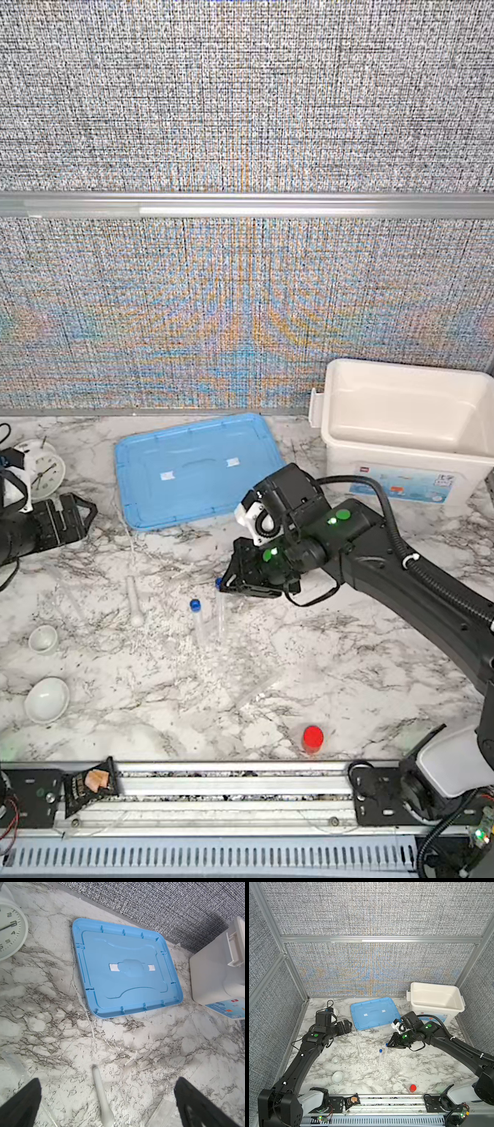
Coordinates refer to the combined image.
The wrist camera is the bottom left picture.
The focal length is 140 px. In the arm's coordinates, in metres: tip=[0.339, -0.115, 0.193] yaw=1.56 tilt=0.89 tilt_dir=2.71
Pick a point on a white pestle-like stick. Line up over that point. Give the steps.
White pestle-like stick: pixel (101, 1092)
Going straight down, the gripper lands at: (60, 1068)
Offset right in the picture: about 0.080 m
Offset up in the picture: about -0.042 m
Picture right, in the arm's axes = (cos(yaw), sin(yaw)) = (cos(1.56), sin(1.56)) = (0.011, 1.000)
Picture up, in the arm's axes = (-sin(yaw), cos(yaw)) = (-1.000, 0.011)
Move = offset right * picture right + offset up * picture up = 0.080 * (0.011, 1.000) + (-0.042) * (-1.000, 0.011) = (0.043, 0.080) m
New position = tip + move = (0.339, -0.115) + (0.043, 0.080) = (0.382, -0.035) m
Length of the move = sqrt(0.043^2 + 0.080^2) = 0.091 m
Lined up before moving (within 0.02 m)? 0.091 >= 0.02, so no
